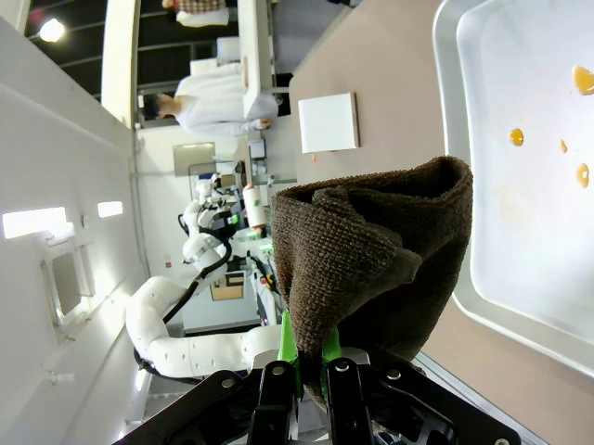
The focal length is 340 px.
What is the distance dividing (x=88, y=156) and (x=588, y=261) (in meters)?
4.374

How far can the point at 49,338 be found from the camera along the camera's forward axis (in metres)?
2.062

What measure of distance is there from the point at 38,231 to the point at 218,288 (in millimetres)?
1760

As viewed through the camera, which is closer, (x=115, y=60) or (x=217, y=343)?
(x=217, y=343)

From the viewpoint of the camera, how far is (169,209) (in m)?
5.985

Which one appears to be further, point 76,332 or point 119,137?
point 119,137

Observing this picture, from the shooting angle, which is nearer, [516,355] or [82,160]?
[516,355]

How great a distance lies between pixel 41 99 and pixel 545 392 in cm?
343.2

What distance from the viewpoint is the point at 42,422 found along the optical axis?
157.9 centimetres

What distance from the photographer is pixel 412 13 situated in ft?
1.268

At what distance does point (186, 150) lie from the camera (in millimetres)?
5973

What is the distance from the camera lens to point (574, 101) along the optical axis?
0.198 metres

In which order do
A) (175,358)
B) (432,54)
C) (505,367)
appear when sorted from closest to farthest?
(505,367) < (432,54) < (175,358)

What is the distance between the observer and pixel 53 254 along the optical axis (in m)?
2.379

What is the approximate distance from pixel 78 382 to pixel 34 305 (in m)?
0.884

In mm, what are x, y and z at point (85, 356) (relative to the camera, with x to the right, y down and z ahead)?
(-2017, 1218, 2631)

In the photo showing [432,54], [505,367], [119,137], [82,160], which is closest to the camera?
[505,367]

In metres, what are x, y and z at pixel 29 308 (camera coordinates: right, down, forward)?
(-1.949, 0.578, 1.861)

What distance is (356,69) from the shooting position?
0.578 metres

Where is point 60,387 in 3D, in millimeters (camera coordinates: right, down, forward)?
(-1880, 1266, 2005)

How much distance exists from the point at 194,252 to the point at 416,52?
975mm

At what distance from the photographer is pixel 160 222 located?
594.8 cm

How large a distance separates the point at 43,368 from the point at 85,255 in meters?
1.479
